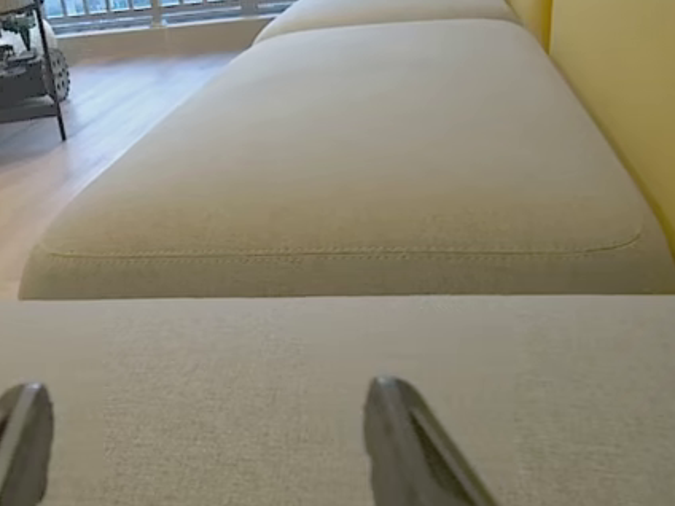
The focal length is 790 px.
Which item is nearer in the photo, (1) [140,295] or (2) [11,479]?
(2) [11,479]

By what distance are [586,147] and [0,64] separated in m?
2.735

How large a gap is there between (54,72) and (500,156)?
6.996 feet

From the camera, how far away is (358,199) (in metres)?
0.693

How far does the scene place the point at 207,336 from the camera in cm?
42.6

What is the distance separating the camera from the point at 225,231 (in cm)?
67.7

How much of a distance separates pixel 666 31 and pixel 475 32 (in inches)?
26.17

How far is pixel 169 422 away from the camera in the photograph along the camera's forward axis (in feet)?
1.110

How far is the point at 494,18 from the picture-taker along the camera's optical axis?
169.4 cm

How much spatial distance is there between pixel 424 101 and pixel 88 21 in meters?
3.623

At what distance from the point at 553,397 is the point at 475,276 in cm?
29.1

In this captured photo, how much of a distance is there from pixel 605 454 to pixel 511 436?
0.034 meters

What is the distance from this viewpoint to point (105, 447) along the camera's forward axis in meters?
0.320

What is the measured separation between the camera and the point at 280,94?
3.485 ft

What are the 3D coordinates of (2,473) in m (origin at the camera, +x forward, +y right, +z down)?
(0.084, -0.039, 0.025)

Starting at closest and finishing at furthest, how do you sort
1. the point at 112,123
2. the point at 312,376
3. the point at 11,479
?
1. the point at 11,479
2. the point at 312,376
3. the point at 112,123

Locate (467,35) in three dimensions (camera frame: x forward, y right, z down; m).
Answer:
(1.412, 0.208, -0.358)

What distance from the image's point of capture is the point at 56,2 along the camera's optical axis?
4.083 m

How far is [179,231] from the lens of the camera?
0.683m

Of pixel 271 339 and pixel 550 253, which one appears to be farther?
pixel 550 253

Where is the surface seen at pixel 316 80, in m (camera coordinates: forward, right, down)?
(1.146, -0.034, -0.241)

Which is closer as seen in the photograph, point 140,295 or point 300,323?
point 300,323

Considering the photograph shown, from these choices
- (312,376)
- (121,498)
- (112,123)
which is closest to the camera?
(121,498)
